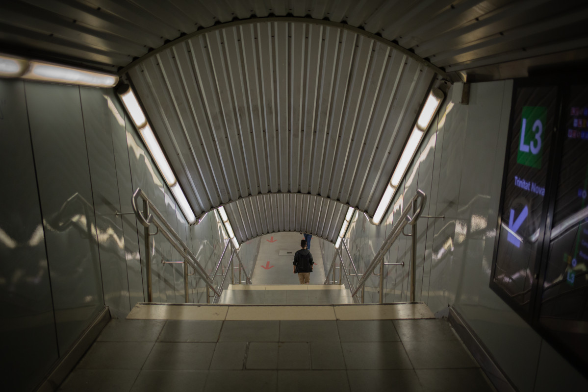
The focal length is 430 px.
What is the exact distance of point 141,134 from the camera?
4.58 meters

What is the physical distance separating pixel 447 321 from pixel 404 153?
2.33m

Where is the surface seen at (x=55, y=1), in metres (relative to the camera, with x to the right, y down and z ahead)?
(-1.12, -0.92, 2.01)

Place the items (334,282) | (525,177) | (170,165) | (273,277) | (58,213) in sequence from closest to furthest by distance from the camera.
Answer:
(525,177) < (58,213) < (170,165) < (334,282) < (273,277)

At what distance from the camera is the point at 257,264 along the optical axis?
15.1 meters

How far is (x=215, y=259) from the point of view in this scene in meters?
9.59

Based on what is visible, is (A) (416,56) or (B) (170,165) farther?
(B) (170,165)

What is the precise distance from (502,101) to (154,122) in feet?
12.2

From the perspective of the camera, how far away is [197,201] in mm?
6852

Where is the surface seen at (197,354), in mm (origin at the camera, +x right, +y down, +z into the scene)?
(-616, 1012, 2734)

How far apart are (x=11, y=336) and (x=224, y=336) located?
1343mm

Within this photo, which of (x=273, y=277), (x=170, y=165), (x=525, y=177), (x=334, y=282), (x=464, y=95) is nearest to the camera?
(x=525, y=177)

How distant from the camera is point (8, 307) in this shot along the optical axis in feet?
6.28

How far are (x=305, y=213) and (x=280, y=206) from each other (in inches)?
29.4

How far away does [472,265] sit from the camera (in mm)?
2711

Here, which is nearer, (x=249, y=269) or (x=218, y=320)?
(x=218, y=320)

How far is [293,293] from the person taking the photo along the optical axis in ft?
25.6

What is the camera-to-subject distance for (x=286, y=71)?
4703 millimetres

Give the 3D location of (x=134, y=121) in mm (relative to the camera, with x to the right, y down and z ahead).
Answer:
(-1618, -752, 4336)

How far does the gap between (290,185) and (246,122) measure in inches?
77.8

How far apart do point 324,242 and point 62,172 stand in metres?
12.7

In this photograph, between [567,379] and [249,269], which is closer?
[567,379]

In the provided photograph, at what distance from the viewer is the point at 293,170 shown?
22.4 ft
